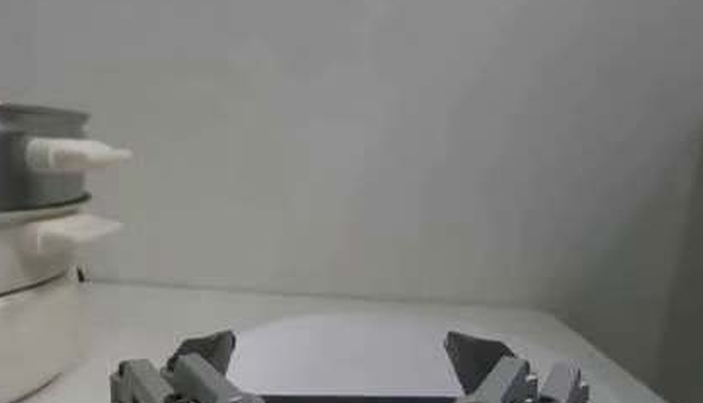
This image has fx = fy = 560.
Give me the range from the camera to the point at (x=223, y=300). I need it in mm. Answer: The point at (x=223, y=300) appears at a camera distance of 716 mm.
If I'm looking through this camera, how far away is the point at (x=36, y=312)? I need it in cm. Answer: The depth of the point at (x=36, y=312) is 40.8 cm.
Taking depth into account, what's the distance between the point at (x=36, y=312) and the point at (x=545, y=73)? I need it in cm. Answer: The vector from the point at (x=36, y=312) to the point at (x=545, y=73) has a length of 65.7 cm.
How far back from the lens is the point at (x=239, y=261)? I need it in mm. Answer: Seen from the camera, the point at (x=239, y=261) lies at a depth of 764 mm.
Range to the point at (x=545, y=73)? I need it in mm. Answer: In this image, the depth of the point at (x=545, y=73) is roughly 756 mm.
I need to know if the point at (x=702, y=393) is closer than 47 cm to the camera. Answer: Nope.
